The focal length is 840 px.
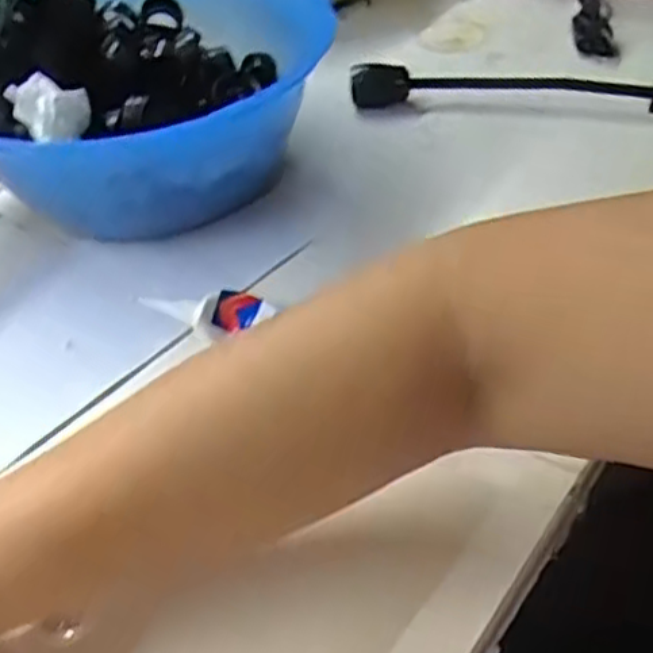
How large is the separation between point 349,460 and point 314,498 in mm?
20

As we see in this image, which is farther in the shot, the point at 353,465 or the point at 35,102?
the point at 35,102

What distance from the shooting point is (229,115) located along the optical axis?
45.6cm

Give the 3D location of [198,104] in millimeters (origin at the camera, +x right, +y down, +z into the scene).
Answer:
(-82, -141, 548)

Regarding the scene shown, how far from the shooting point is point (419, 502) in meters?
0.354

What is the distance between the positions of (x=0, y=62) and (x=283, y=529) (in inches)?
14.22

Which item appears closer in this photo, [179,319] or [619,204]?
[619,204]

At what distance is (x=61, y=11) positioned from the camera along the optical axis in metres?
0.533

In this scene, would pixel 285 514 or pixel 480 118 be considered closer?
pixel 285 514

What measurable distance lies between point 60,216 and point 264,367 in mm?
260

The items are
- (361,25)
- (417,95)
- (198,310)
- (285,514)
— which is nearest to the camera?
(285,514)

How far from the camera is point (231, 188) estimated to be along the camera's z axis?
19.60 inches

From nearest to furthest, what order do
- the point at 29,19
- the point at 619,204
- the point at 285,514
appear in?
1. the point at 619,204
2. the point at 285,514
3. the point at 29,19

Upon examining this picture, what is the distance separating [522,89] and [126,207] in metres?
0.279

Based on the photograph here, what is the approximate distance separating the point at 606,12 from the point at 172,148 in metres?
0.394

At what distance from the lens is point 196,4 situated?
0.587 meters

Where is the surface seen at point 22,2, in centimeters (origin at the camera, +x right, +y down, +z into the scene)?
(-18.8, -20.0, 53.6)

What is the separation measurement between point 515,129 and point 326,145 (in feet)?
0.440

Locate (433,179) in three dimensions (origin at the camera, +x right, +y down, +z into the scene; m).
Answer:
(0.077, -0.105, 0.613)

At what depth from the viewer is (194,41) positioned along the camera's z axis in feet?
1.826

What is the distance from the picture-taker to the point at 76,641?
0.315m

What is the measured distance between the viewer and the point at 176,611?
30.8cm

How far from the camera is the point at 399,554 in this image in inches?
13.36
